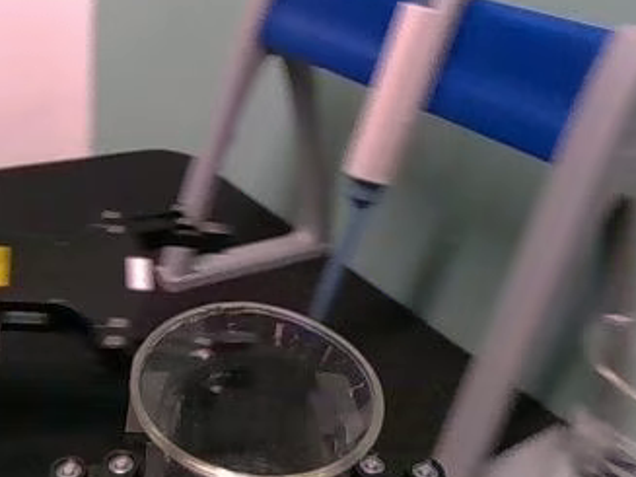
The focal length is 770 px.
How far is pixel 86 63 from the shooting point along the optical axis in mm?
1073

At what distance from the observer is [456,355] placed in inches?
23.75

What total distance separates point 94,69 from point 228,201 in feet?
1.418

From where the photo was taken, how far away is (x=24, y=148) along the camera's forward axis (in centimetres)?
107.7

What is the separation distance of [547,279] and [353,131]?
1.027ft

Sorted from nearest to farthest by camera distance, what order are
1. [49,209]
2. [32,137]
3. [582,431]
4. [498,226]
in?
[582,431] < [498,226] < [49,209] < [32,137]

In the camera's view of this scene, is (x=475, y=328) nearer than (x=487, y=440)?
No

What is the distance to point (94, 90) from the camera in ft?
3.586

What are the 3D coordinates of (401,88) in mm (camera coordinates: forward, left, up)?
(429, -45, 83)

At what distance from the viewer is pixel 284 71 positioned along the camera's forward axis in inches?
23.91

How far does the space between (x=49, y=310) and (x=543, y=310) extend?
0.782 ft

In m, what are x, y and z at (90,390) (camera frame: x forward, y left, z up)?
(0.491, 0.147, -0.098)

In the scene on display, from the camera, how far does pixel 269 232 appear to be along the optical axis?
2.420 ft

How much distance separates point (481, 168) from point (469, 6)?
0.165 m

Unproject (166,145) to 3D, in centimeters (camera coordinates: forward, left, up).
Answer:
(93.9, 19.0, 11.7)

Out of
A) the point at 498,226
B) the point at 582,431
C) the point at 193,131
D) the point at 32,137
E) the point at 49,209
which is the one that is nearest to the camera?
the point at 582,431

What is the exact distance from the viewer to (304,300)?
63.6 centimetres

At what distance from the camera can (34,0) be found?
3.229 ft

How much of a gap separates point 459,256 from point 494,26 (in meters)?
0.223

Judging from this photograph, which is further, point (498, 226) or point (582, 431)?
point (498, 226)

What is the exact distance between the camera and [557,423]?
1.796ft

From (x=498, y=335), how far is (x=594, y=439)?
0.067 metres

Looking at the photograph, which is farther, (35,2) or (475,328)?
(35,2)
